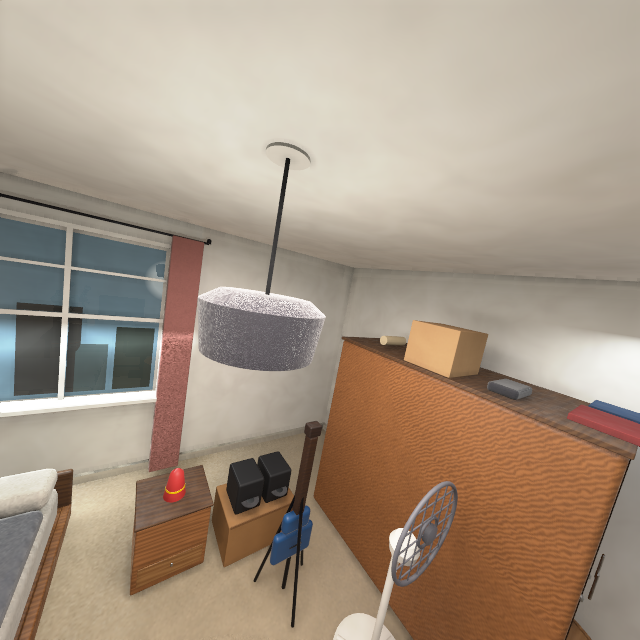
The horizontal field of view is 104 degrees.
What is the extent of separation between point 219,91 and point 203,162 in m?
0.484

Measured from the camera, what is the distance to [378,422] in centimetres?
206.2

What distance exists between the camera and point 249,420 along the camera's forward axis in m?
3.339

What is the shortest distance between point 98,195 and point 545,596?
12.315 ft

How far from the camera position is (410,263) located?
2.524 meters

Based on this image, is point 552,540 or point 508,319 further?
point 508,319

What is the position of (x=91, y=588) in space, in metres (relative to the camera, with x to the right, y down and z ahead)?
(-1.533, 1.801, 1.669)

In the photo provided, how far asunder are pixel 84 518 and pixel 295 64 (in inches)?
130.55

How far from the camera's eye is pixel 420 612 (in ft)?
5.461

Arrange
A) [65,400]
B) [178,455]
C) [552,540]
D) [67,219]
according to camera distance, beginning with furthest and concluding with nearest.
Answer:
[178,455] → [65,400] → [67,219] → [552,540]

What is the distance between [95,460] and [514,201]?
376.0 cm

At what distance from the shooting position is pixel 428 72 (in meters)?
0.450

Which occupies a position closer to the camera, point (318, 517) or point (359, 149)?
point (359, 149)

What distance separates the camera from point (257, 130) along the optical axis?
72.1 cm

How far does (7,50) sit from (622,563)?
3.600 meters

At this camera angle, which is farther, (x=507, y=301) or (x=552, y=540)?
(x=507, y=301)

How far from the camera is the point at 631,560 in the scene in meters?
1.566

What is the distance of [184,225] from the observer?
2.479m

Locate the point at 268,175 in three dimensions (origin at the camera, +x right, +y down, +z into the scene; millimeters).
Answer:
(-211, -592, 1019)

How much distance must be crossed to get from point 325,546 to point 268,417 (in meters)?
1.631

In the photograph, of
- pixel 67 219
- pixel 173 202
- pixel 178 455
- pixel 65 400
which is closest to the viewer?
pixel 173 202

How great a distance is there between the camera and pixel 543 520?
3.979 feet

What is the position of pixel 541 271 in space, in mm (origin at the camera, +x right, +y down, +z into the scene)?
(1635, -358, 1836)
